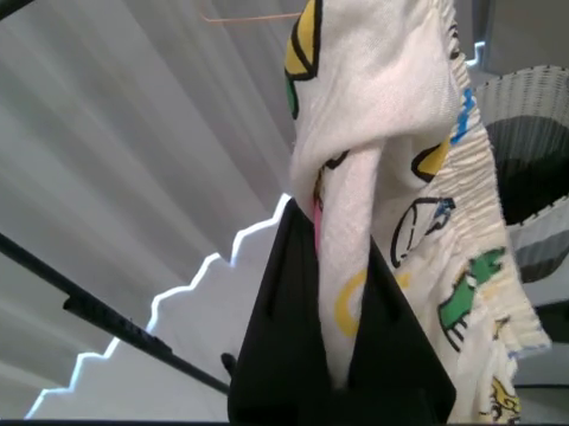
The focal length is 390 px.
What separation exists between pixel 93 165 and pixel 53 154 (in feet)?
0.35

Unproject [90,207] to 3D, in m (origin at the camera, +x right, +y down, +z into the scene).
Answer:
(-0.604, -0.016, 1.192)

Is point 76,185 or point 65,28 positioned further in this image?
point 76,185

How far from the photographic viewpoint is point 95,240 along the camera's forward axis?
1.26 m

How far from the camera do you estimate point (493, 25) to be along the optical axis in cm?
159.3

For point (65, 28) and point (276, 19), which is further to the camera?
point (276, 19)

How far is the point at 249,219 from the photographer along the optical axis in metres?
1.59

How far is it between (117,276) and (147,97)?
653 mm

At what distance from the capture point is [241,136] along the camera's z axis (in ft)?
4.49

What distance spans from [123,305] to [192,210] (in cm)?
44.1

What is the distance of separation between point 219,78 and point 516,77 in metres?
0.84

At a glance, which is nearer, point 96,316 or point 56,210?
point 96,316

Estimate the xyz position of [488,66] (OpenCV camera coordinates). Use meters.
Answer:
(0.920, -0.659, 1.715)

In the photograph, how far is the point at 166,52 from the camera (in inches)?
42.72

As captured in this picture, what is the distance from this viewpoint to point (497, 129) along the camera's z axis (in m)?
1.10

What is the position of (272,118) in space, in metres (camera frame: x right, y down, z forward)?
(-0.044, -0.338, 1.383)

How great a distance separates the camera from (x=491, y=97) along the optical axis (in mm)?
1017

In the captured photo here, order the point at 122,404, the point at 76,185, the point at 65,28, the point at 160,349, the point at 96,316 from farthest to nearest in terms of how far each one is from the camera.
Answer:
the point at 122,404, the point at 76,185, the point at 65,28, the point at 160,349, the point at 96,316

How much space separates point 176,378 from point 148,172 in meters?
0.71

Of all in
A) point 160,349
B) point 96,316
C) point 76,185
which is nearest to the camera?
point 96,316

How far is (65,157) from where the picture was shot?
107.9cm

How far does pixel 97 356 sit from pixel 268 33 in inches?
52.54

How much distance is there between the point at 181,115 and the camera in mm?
1204
